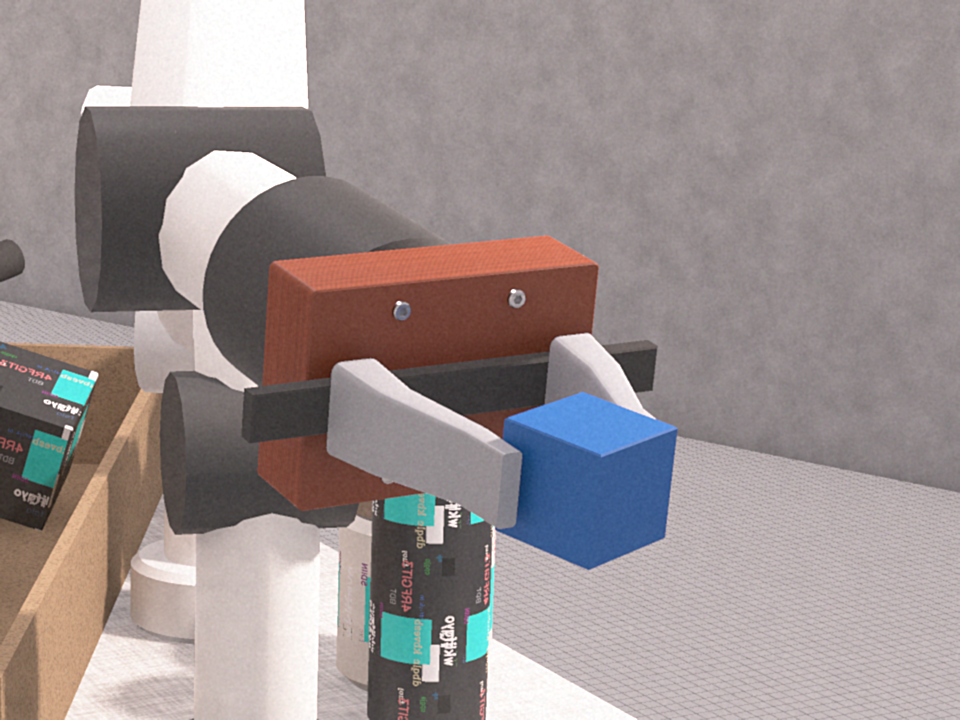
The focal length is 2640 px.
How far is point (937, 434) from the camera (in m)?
4.408
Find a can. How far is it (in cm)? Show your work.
Position in the image: (428, 610)
Edge pixels: (370, 605), (489, 608)
Size in pixels = √((489 − 370)² + (608 − 605)²) = 119 px
True size ≈ 5.2 cm
Depth = focal length × true size / size in pixels = 2640 × 5.2 / 119 = 115.4 cm
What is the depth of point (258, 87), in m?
0.837
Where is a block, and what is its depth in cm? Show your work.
Position in the image: (590, 479)
Edge pixels: (520, 473), (670, 490)
Size in pixels = √((670 − 520)² + (490 − 473)²) = 151 px
True size ≈ 3.7 cm
Depth = focal length × true size / size in pixels = 2640 × 3.7 / 151 = 64.7 cm
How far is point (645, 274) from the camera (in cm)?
470.9
